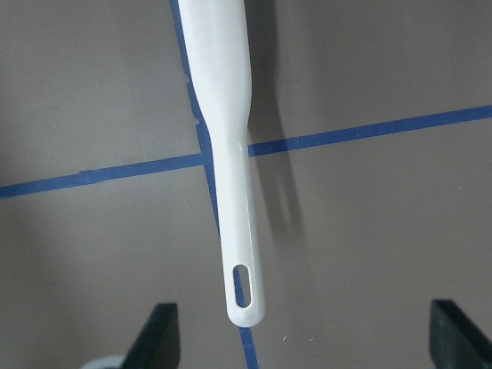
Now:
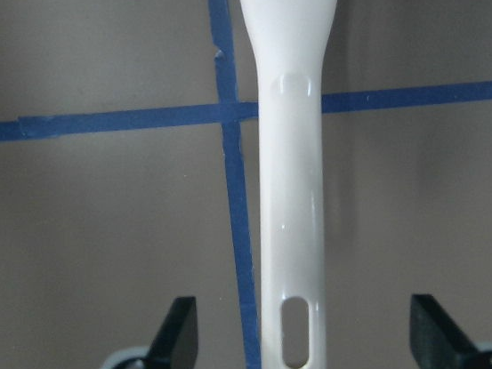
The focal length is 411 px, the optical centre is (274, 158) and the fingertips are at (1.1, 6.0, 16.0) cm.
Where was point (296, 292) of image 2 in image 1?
[240, 262]
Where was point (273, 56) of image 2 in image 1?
[218, 131]
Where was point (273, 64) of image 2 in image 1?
[219, 135]
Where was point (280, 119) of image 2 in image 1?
[225, 166]
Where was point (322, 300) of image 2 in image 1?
[257, 266]
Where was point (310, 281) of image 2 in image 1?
[247, 254]
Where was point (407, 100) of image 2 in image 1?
[325, 140]
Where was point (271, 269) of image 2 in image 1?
[226, 249]
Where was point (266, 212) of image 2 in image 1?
[221, 217]
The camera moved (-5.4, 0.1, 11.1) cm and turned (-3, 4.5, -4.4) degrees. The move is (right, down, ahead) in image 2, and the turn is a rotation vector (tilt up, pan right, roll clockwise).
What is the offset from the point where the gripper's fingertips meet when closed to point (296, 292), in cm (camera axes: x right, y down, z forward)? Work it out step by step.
Same point in image 1: (240, 262)
Lens distortion: small
With the camera's turn undone = (240, 262) rotated by (3, -4.5, 4.4) degrees = (201, 236)
Shift in x = 201 − 296 = -95 px
Pixels from centre = 201 − 274 = -73 px
Depth = (focal length × move right − pixels from centre × move ahead) / shift = (411 × (-5.4) − (-73) × 11.1) / (-95) = (-2219.4 − (-810.3)) / (-95) = -1409.1 / (-95) = 14.8 cm
Right of the camera = (x − centre x) × depth / focal length = (296 − 274) × 14.8 / 411 = 0.8 cm
Down from the camera = (y − centre y) × depth / focal length = (292 − 158) × 14.8 / 411 = 4.8 cm
Offset = (right, down, depth) − fingertips = (0.8, 4.8, 14.8) − (1.1, 6.0, 16.0) = (-0.3, -1.2, -1.2) cm
Between the fingers? maybe
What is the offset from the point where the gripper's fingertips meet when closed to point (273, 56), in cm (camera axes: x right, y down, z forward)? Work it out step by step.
Same point in image 1: (218, 131)
Lens distortion: small
With the camera's turn undone = (218, 131) rotated by (3, -4.5, 4.4) degrees = (187, 103)
Shift in x = 187 − 273 = -86 px
Pixels from centre = 187 − 274 = -87 px
Depth = (focal length × move right − pixels from centre × move ahead) / shift = (411 × (-5.4) − (-87) × 11.1) / (-86) = (-2219.4 − (-965.7)) / (-86) = -1253.7 / (-86) = 14.6 cm
Right of the camera = (x − centre x) × depth / focal length = (273 − 274) × 14.6 / 411 = 0.0 cm
Down from the camera = (y − centre y) × depth / focal length = (56 − 158) × 14.6 / 411 = -3.6 cm
Offset = (right, down, depth) − fingertips = (0.0, -3.6, 14.6) − (1.1, 6.0, 16.0) = (-1.1, -9.6, -1.4) cm
Between the fingers? no
